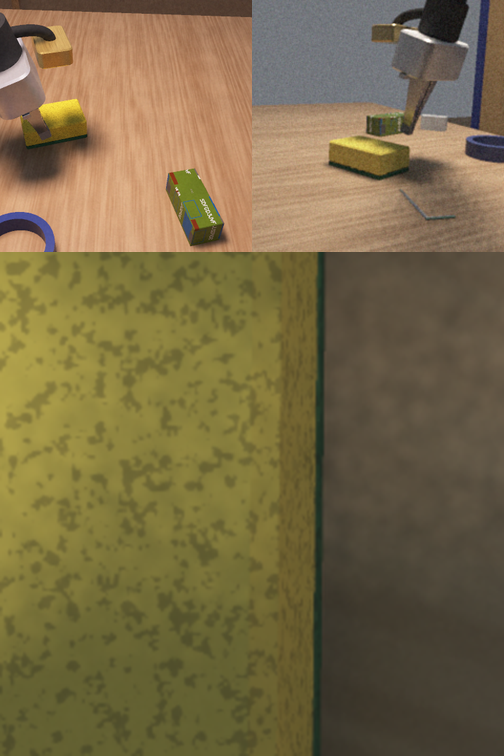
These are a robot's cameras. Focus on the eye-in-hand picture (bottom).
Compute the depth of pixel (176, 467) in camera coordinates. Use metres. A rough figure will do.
0.13

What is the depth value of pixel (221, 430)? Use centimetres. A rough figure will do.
13

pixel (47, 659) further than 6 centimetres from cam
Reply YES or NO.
YES

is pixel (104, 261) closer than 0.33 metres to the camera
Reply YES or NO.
YES

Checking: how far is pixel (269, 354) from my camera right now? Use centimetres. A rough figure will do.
13

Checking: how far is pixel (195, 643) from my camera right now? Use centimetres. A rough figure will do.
14

